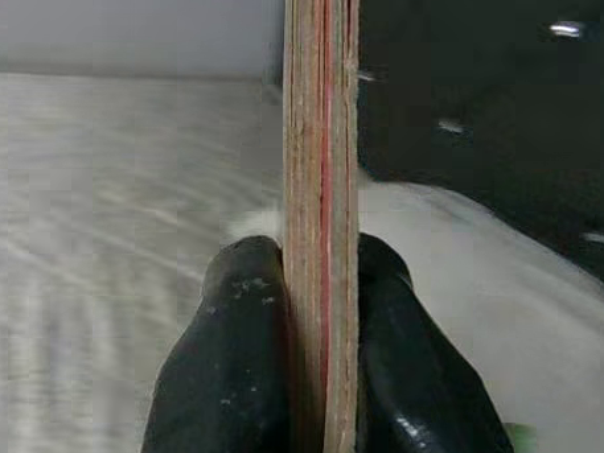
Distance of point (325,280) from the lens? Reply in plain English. Point (325,280) has a depth from the camera of 6.7 cm.
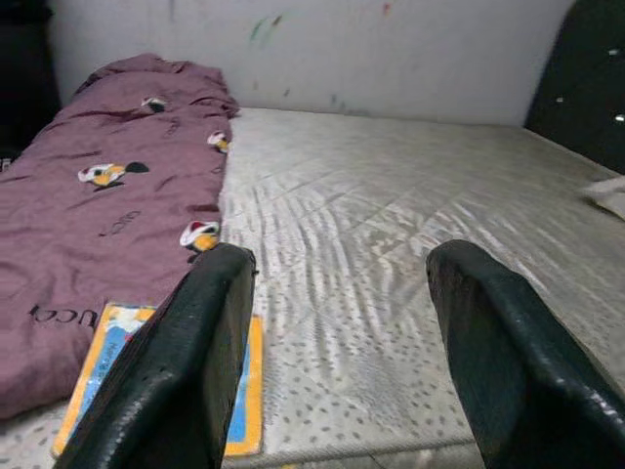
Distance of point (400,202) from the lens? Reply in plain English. Point (400,202) has a depth from the camera of 90.3 cm.
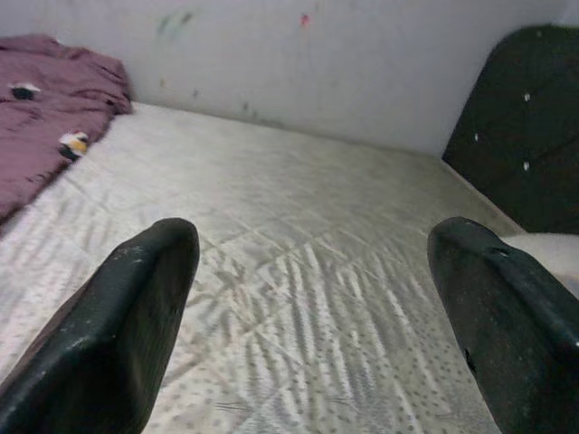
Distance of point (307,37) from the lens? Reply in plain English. Point (307,37) has a depth from the camera of 124.7 cm.
